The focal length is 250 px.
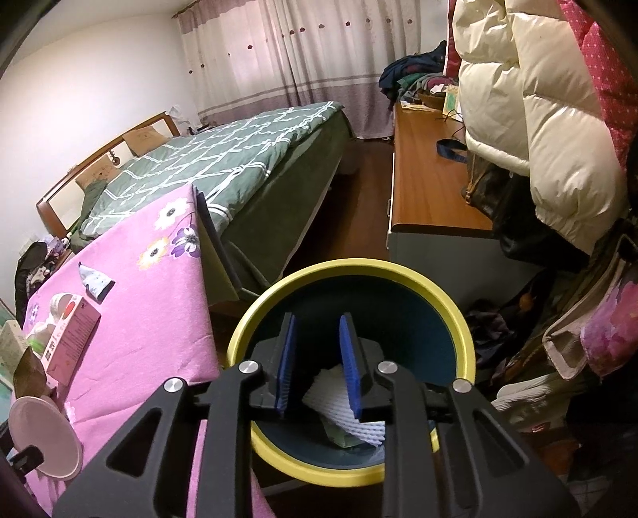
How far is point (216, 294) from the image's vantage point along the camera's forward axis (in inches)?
23.56

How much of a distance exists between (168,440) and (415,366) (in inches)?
11.39

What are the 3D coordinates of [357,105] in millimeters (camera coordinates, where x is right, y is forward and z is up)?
(453, 2280, 1709)

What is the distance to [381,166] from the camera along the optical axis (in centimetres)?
207.4

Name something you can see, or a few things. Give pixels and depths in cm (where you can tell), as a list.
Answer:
- bed (223, 167): 100.7 cm
- white foam net (343, 414)
- yellow-rimmed bin (359, 267): 27.8 cm
- wooden desk (426, 179): 62.8 cm

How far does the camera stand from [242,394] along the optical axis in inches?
2.58

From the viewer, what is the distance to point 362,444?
302 millimetres

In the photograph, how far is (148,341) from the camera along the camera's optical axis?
19.1 centimetres

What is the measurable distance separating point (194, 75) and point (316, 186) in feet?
9.632

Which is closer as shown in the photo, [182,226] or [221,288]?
[182,226]

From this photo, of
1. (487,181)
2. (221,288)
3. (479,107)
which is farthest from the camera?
(221,288)

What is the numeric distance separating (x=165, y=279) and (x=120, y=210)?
53.77 inches

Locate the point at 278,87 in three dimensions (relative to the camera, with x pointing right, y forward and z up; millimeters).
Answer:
(-455, 2367, 2067)

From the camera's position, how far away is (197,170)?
114.8cm

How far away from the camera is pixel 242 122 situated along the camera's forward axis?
6.400 ft

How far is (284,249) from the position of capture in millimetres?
986

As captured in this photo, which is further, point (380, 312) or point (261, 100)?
point (261, 100)

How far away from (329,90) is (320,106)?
2.894 feet
